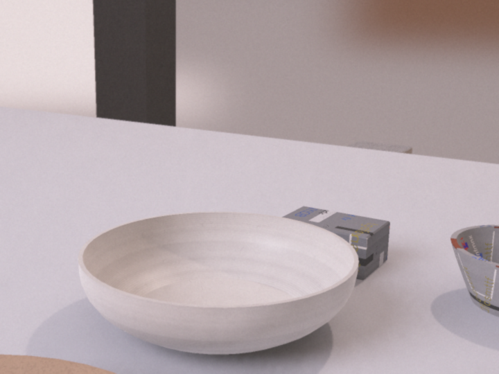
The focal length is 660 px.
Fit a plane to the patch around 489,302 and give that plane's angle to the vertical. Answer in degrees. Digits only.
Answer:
25
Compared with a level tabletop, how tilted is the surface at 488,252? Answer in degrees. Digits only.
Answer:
67
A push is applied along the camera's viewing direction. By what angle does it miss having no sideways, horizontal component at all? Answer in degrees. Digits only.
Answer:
76
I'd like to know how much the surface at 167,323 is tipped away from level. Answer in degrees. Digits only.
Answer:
81
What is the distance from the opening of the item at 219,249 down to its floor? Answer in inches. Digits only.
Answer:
1.1
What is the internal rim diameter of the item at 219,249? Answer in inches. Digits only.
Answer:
4.6
